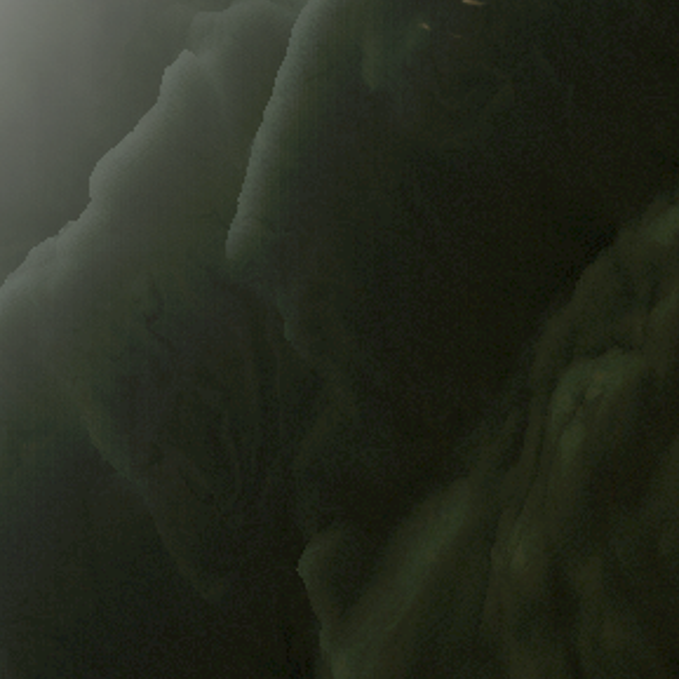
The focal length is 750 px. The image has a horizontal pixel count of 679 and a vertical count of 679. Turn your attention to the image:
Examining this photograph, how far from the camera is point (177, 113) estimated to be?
2723 centimetres

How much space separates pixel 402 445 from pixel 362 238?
5.78 m

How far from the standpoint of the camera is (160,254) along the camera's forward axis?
23.6 meters

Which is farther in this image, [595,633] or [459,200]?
[459,200]

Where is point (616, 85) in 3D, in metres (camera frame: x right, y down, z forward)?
(6.10, -5.71, 16.68)

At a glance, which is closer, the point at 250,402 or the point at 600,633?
the point at 600,633

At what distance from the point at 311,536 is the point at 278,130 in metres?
12.0

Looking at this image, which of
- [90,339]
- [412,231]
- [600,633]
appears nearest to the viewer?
[600,633]

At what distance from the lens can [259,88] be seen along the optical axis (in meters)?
31.6

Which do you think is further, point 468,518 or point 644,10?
point 468,518

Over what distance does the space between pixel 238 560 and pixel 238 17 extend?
21942 millimetres

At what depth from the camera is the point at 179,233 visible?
24366 millimetres

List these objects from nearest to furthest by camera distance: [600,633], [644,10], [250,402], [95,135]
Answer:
[600,633], [644,10], [250,402], [95,135]

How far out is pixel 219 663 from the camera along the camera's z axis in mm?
26380

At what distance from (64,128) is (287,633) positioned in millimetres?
26272

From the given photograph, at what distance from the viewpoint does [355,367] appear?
849 inches

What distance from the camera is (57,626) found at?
24.2 metres

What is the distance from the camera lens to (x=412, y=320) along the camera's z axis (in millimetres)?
20654

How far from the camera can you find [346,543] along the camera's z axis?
72.0 ft

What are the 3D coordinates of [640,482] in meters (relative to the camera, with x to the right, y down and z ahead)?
(5.19, 2.34, 14.72)

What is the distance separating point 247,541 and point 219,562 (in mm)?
1034

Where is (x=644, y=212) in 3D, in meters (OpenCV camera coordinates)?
(6.46, -2.85, 16.70)

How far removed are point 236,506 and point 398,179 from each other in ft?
35.1
